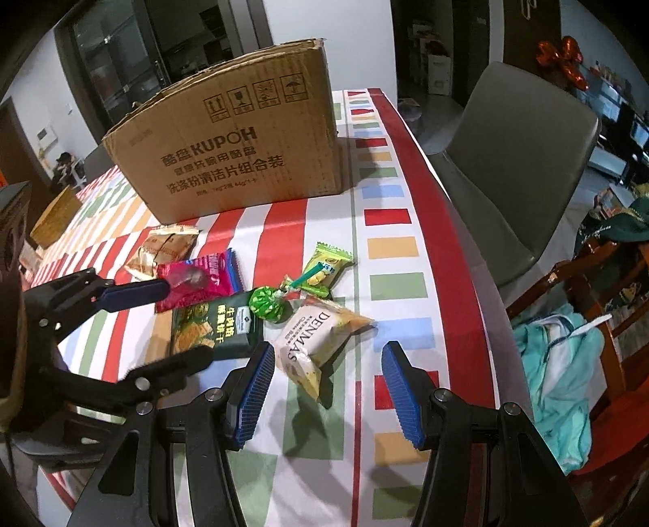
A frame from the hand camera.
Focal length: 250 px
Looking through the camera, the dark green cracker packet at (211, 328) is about seventeen centimetres away.
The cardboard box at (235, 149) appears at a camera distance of nineteen centimetres.
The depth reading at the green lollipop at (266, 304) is sixteen centimetres.
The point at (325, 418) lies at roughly fourteen centimetres from the camera.
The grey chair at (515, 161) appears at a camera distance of forty centimetres.
